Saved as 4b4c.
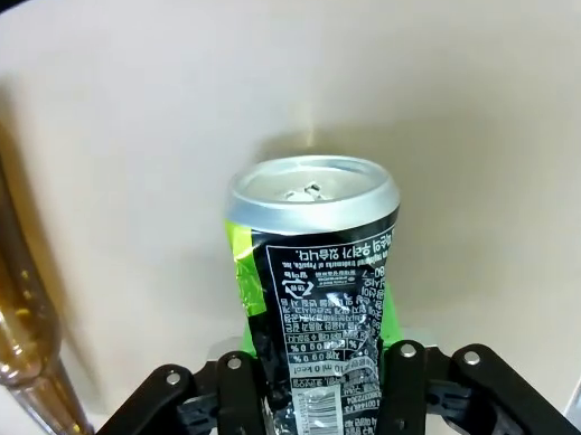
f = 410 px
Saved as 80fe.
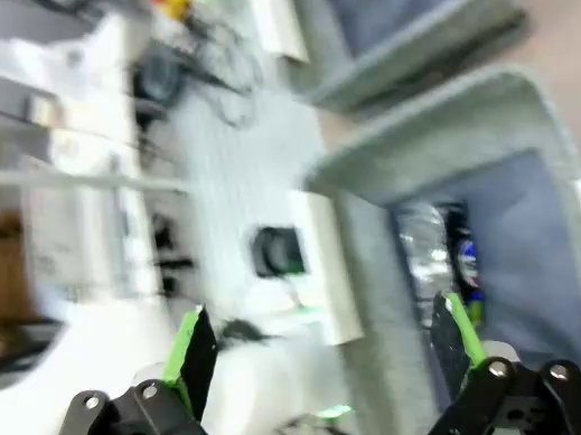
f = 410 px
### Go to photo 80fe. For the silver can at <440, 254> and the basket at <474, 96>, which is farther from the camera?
The silver can

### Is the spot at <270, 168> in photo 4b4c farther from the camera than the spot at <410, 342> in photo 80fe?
No

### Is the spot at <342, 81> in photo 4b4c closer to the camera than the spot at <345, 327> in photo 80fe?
Yes

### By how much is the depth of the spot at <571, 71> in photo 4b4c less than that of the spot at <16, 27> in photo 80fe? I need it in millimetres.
2173 mm

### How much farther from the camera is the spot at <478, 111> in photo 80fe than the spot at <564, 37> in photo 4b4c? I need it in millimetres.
185 mm

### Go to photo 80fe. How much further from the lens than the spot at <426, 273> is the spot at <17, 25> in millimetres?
Roughly 1960 mm

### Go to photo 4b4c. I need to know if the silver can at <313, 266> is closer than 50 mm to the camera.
No

